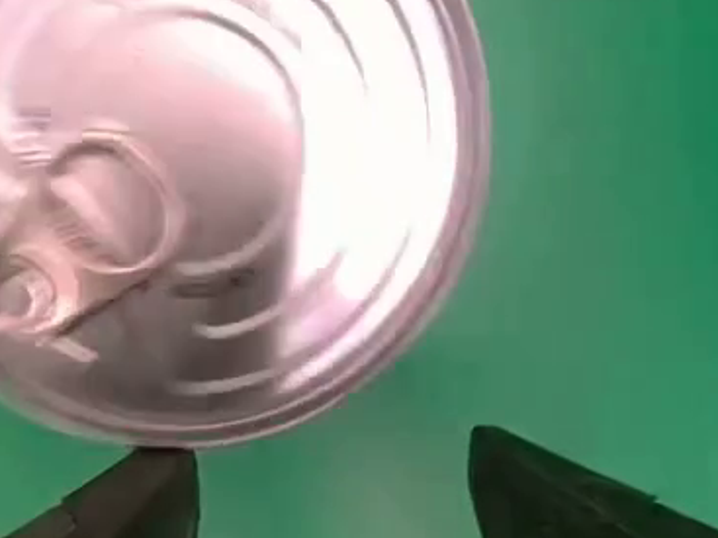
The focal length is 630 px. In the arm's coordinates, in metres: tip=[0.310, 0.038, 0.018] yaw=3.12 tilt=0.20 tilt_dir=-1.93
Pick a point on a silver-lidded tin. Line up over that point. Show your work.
Silver-lidded tin: at (177, 161)
Going straight down, the gripper lands at: (322, 415)
Gap right in the image ≈ -0.026 m
Gap up in the image ≈ 0.046 m
Image right, in the arm's axes = (cos(yaw), sin(yaw)) = (cos(3.12), sin(3.12)) = (-1.000, 0.022)
Image up, in the arm's axes = (-sin(yaw), cos(yaw)) = (-0.022, -1.000)
Move = gap right × image right + gap up × image up = -0.026 × (-1.000, 0.022) + 0.046 × (-0.022, -1.000) = (0.025, -0.047) m
New position = tip + move = (0.310, 0.038) + (0.025, -0.047) = (0.335, -0.009) m
Length of the move = √(0.025² + (-0.047)²) = 0.053 m
Already lined up (within 0.02 m)? 0.053 ≥ 0.02, so no
